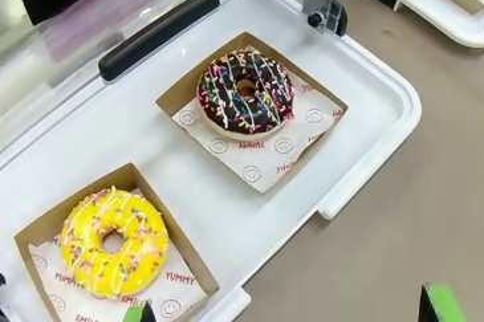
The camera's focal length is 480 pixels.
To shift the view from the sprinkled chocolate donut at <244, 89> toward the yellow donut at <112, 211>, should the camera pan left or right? left
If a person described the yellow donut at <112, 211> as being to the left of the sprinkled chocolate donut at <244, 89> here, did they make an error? no
